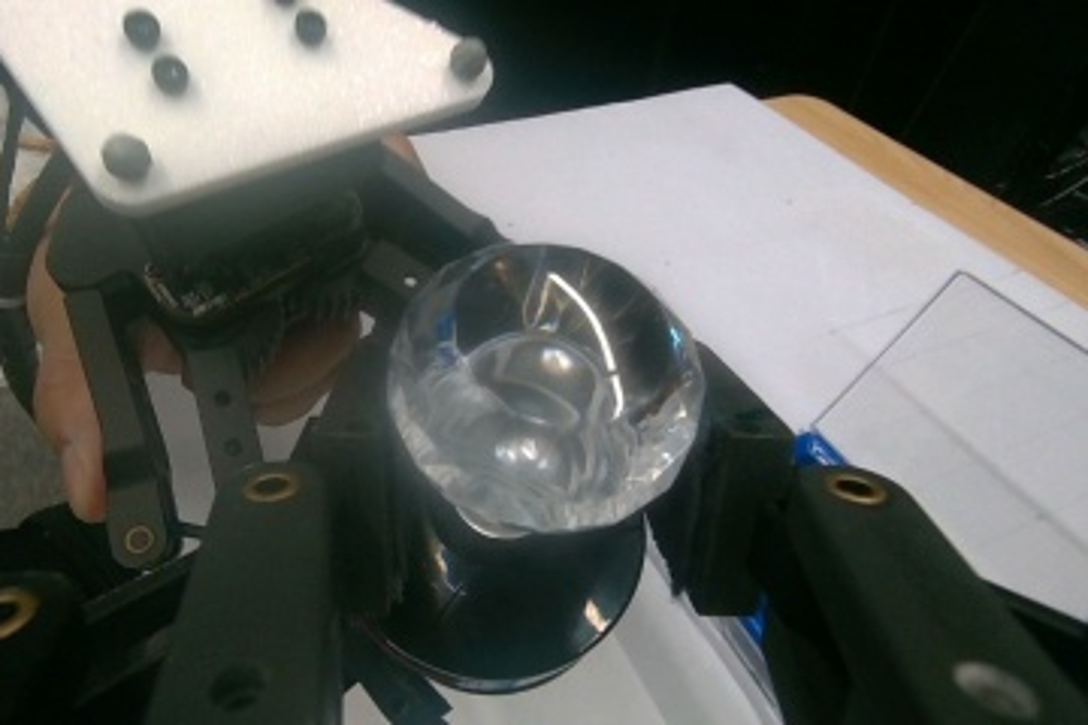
Question: Is the faceted crystal knob more than 20 millimeters wide, edge to edge? Return a boolean.
Answer: True

